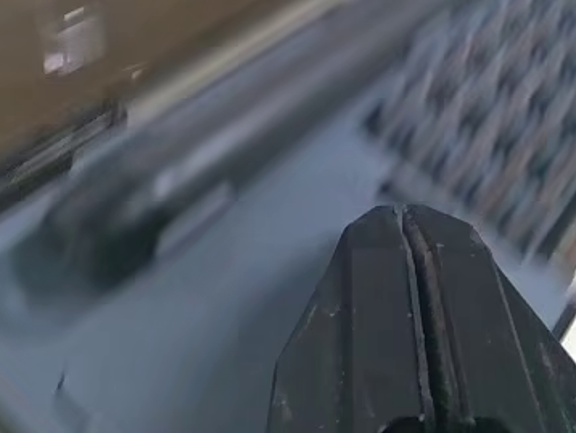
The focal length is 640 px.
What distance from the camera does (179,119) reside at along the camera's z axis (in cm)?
11.7

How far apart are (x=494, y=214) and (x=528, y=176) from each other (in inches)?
0.55

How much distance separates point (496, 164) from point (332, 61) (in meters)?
0.039

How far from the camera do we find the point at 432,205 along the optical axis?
11.2cm

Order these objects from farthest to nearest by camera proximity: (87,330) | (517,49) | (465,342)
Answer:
(517,49) > (87,330) > (465,342)

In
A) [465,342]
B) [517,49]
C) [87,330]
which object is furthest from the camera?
[517,49]

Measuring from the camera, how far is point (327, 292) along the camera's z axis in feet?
0.236

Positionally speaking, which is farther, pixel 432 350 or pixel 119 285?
pixel 119 285

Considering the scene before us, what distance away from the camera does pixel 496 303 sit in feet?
0.217

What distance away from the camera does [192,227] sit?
0.109m

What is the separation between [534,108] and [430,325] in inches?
3.27

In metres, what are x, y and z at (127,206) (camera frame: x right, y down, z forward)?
(-0.026, -0.002, 0.105)

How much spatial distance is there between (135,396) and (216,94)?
56 millimetres

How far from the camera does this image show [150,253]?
10.6 centimetres

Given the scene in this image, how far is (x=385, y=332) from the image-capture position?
6.3cm

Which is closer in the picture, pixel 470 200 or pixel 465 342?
pixel 465 342

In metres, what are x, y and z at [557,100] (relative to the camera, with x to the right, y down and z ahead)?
(0.059, -0.025, 0.133)

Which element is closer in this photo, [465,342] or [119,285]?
[465,342]

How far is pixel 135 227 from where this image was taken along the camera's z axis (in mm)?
105

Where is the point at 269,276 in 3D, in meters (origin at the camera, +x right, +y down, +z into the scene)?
(-0.003, 0.009, 0.103)

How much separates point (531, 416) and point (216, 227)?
65 millimetres

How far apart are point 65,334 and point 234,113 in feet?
0.154

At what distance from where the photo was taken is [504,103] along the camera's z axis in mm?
129
